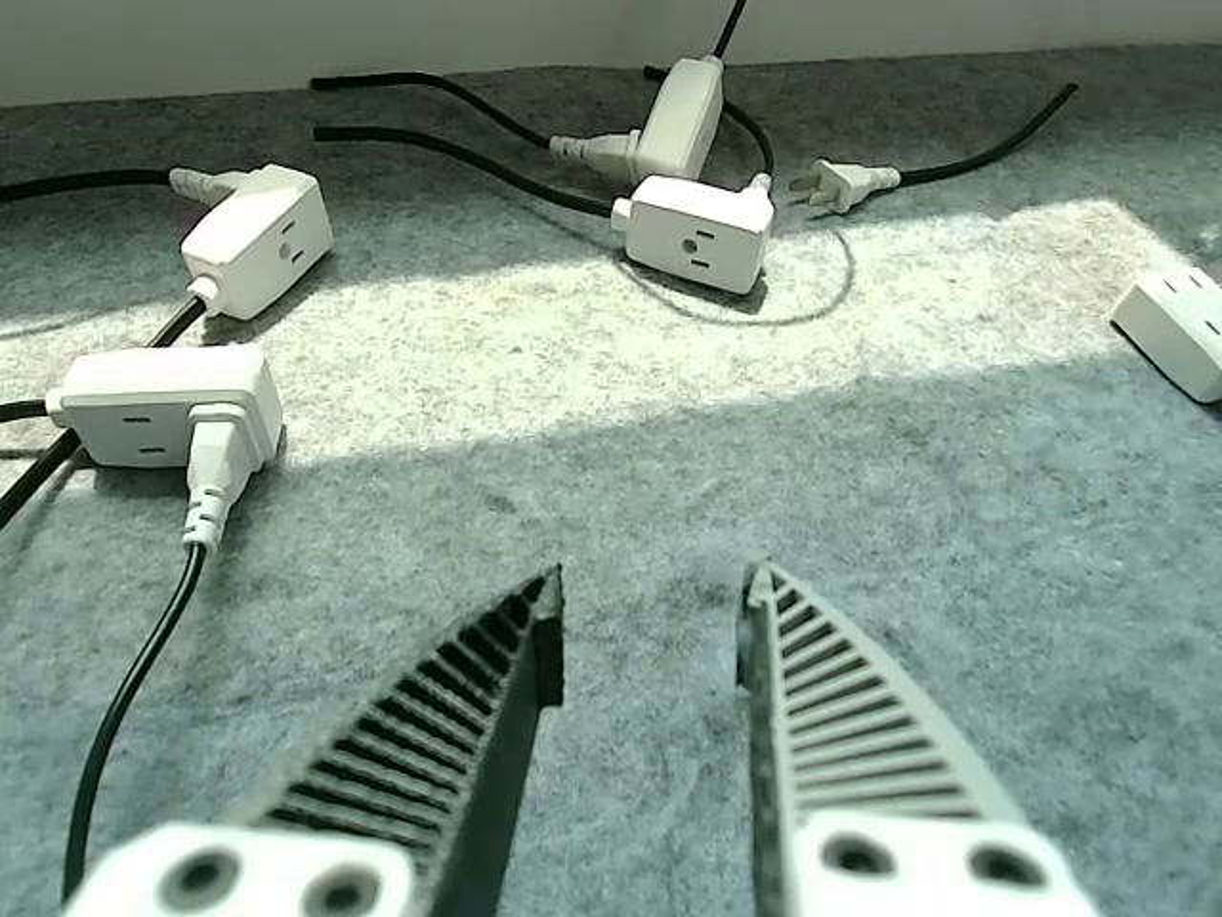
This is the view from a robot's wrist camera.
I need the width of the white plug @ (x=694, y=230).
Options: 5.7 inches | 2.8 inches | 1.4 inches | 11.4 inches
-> 1.4 inches
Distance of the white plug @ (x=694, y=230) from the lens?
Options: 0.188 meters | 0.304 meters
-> 0.304 meters
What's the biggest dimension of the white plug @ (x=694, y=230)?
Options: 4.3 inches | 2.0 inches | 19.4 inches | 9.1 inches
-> 2.0 inches
